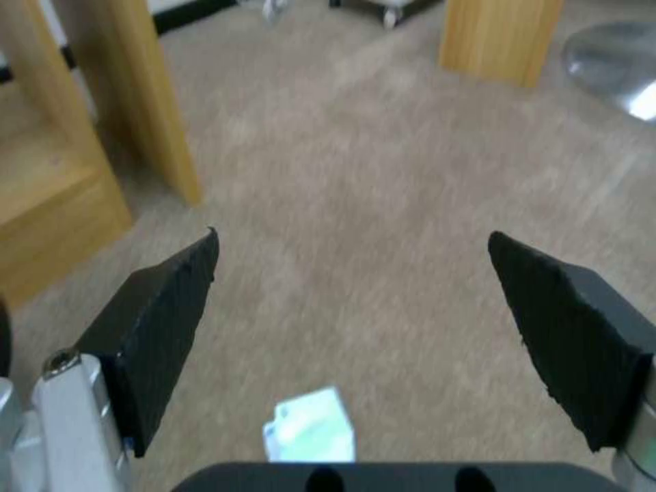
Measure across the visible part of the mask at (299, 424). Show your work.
Physical size ≈ 9.4 cm
Endpoints: (264, 424), (351, 424)
Size in the image = 351 - 264 = 87 px
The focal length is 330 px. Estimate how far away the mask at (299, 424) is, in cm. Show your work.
Depth = focal length * physical size / size in the image = 330 * 9.4 / 87 = 35.7 cm
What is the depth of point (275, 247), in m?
0.51
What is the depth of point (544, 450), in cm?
33.6
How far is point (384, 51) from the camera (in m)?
0.94
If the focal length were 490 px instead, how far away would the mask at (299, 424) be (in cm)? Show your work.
Depth = focal length * physical size / size in the image = 490 * 9.4 / 87 = 52.9 cm
